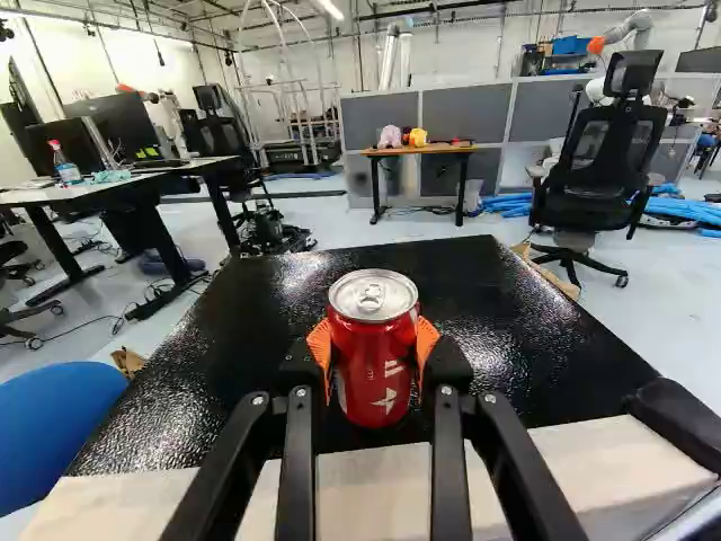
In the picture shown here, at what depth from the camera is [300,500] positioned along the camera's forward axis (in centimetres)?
8.5

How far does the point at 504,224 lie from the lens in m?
2.602

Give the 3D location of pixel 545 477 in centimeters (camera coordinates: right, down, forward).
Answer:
(6.0, 6.7, 9.0)

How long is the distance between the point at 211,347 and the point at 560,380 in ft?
1.115

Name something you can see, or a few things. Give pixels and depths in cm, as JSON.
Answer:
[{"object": "fridge", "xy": [507, 298], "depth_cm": 32.4}, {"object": "red drink can", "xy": [377, 355], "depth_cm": 16.5}]

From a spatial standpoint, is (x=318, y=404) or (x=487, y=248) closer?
(x=318, y=404)

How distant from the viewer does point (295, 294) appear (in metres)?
0.368

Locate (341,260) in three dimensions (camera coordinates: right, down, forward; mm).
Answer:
(-47, -33, 436)

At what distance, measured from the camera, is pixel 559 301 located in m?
0.311

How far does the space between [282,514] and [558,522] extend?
8.3 cm

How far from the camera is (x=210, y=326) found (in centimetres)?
32.3

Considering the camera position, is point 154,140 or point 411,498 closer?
point 411,498

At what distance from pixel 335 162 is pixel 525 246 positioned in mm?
5444

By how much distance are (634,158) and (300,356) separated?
6.275ft

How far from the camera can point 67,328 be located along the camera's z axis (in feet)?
5.577

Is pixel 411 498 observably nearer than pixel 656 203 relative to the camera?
Yes

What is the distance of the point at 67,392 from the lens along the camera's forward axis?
1.642ft

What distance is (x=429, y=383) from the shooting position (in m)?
0.132
